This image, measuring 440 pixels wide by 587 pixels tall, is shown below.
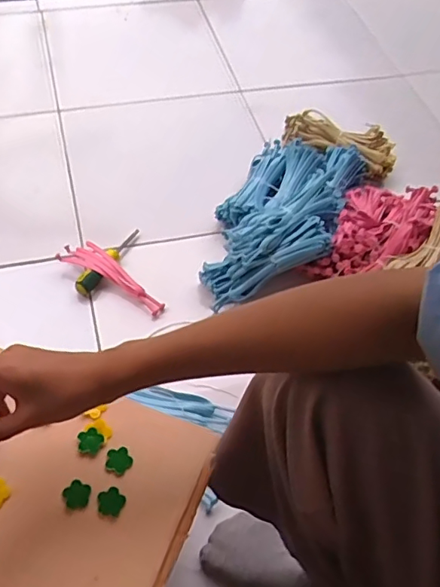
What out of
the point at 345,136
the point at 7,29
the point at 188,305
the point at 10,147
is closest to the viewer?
the point at 188,305

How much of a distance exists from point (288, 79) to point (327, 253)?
3.352 feet

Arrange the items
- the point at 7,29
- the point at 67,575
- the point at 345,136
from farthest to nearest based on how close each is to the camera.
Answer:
the point at 7,29 → the point at 345,136 → the point at 67,575

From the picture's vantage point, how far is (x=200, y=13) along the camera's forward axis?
1292mm

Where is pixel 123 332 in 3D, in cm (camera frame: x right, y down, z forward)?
(-15.3, 6.2, 82.4)

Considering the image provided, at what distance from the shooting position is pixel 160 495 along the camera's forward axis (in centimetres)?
43.2

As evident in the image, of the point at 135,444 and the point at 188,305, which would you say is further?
the point at 188,305

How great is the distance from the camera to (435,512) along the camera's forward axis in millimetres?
380

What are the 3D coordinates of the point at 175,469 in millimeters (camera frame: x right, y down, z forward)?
(-39, 152, 444)

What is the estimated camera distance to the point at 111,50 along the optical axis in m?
1.32

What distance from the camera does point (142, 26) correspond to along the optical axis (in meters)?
1.27

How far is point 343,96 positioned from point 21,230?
1085 mm

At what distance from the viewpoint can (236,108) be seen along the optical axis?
1.09m

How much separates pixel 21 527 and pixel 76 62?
1.27 m

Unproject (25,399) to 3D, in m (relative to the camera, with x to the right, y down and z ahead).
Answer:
(-0.136, 0.074, 0.358)

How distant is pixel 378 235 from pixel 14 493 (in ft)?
2.01

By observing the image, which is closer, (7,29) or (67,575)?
(67,575)

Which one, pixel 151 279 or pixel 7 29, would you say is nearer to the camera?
pixel 151 279

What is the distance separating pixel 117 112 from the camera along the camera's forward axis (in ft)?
3.56

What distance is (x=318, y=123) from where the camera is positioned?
101.1 centimetres

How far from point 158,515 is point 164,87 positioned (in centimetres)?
119.1

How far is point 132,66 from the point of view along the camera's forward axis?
4.457 ft

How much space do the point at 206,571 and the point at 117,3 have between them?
120.6 cm
